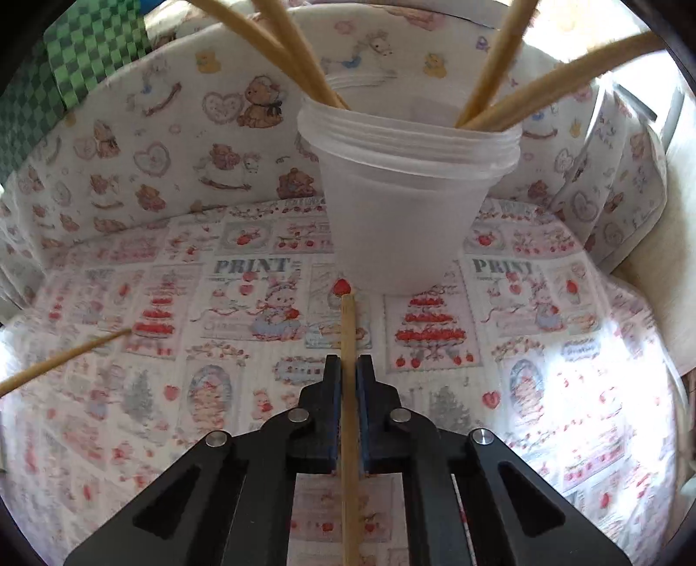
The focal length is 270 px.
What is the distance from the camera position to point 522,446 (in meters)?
0.103

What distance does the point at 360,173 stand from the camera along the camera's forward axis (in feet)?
0.267

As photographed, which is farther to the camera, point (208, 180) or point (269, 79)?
point (208, 180)

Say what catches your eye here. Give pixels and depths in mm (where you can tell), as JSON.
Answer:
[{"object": "long wooden chopstick", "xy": [348, 348], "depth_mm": 131}, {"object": "dozen thin wooden chopsticks", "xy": [492, 65]}, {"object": "teddy-bear patterned fabric", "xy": [152, 153], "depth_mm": 138}, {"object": "translucent white plastic cup", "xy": [405, 196], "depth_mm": 86}]

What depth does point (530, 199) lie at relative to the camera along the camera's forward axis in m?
0.193

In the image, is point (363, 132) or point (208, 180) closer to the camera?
point (363, 132)

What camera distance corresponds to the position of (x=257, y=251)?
0.173m

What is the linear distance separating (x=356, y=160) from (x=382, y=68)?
0.095 metres

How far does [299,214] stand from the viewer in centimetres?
19.0

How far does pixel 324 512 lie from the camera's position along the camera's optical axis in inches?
3.65

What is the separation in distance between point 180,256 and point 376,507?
206 millimetres

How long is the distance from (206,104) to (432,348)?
7.88 inches

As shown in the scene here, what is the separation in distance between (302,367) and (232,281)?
74mm

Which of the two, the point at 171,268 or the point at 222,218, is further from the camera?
the point at 222,218

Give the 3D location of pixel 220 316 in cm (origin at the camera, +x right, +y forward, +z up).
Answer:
(-7.7, 14.8, -1.4)

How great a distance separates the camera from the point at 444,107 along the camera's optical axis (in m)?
0.127

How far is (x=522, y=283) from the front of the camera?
157mm

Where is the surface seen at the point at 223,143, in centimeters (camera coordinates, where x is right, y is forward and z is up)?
(-8.5, 14.8, 10.3)
